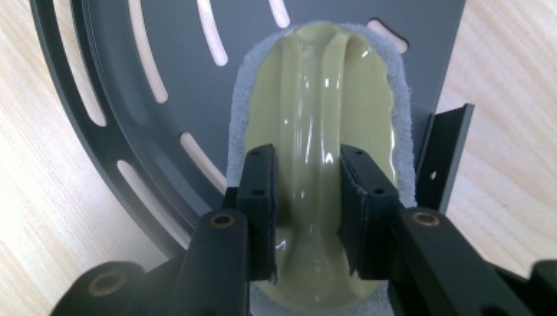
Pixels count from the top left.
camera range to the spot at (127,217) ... 0.182 metres
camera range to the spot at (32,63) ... 0.183 metres
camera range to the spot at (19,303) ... 0.189 metres
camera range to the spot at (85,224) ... 0.184 metres
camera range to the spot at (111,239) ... 0.183 metres
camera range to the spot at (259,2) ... 0.172 metres
